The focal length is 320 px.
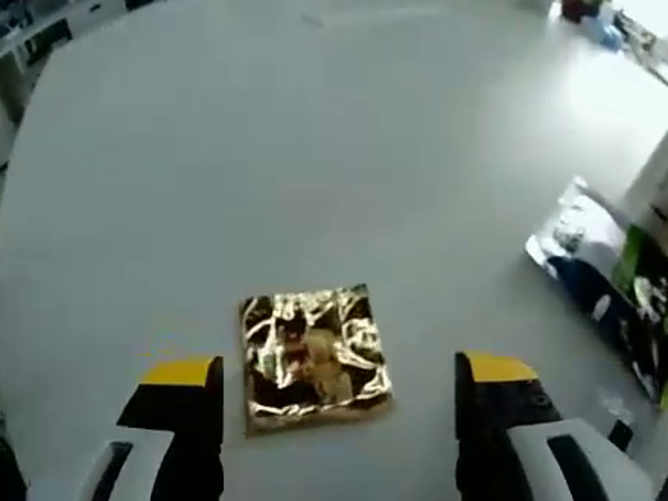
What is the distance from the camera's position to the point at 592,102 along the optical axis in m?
0.288

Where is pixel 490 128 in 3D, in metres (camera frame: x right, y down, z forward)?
(0.132, -0.099, 0.233)

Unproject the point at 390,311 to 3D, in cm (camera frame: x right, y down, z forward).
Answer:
(2.7, 2.9, 15.0)

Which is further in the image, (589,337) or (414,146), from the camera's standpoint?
(414,146)

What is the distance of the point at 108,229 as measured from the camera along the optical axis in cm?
17.2

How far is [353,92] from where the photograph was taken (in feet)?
0.833

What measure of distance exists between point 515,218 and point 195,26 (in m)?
0.509

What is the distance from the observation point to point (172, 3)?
515 mm

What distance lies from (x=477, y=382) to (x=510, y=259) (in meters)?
0.108

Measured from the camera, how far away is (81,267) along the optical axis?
0.512ft

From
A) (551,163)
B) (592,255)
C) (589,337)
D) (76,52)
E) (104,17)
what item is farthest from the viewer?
(104,17)

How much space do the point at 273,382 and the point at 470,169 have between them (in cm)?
18.1

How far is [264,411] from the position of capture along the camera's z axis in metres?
0.124

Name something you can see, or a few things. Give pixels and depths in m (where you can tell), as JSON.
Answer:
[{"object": "sachets", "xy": [617, 279]}, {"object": "crumpled gold foil packet", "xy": [315, 358], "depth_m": 0.137}, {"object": "white round table", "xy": [267, 119], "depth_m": 0.231}]

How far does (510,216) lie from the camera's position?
182 mm

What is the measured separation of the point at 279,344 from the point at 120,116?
0.884 ft

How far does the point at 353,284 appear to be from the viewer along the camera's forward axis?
6.23 inches

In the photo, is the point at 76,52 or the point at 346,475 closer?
the point at 346,475
